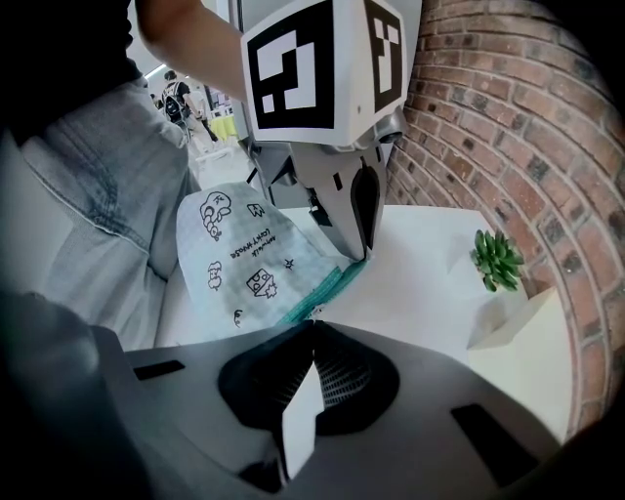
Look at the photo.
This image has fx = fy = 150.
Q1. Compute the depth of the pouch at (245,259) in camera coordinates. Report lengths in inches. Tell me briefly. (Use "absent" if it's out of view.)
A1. Somewhere near 4.9 inches.

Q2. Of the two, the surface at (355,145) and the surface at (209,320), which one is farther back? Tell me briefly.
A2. Looks like the surface at (209,320).

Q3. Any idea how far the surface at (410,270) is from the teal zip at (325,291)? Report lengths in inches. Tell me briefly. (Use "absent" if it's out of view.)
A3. About 4.5 inches.

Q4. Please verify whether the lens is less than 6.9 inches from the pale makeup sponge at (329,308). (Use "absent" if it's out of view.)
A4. absent

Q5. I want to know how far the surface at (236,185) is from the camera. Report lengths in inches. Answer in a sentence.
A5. The camera is 5.3 inches from the surface at (236,185).

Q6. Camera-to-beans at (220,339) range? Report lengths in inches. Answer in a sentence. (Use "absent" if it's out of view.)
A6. absent

